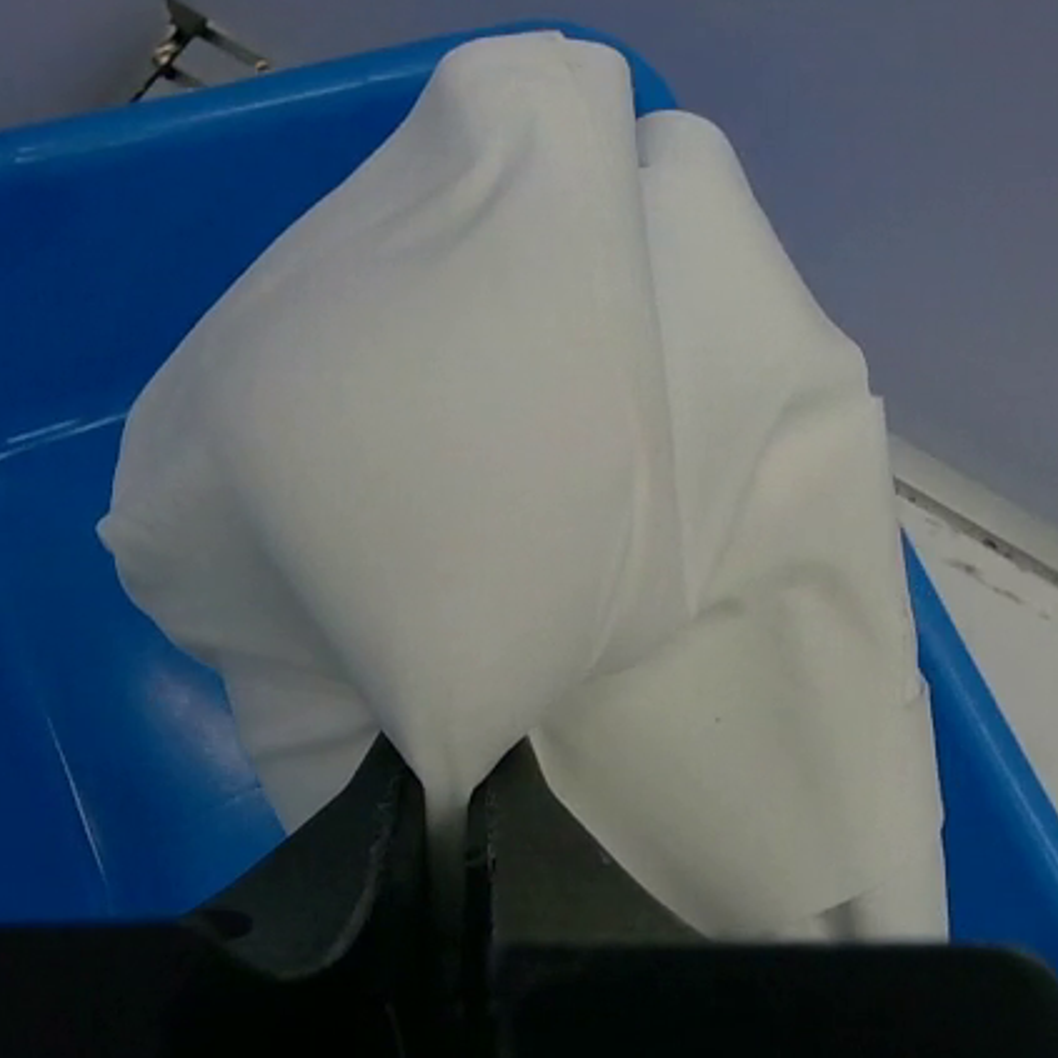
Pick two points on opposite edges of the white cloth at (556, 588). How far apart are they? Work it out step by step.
True span ≈ 10.8 cm
Edge pixels: (264, 783), (867, 381)
Span in pixels = √((867 − 264)² + (783 − 381)²) = 725 px
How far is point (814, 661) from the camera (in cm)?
14.2
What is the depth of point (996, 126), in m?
0.317
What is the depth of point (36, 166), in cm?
29.1
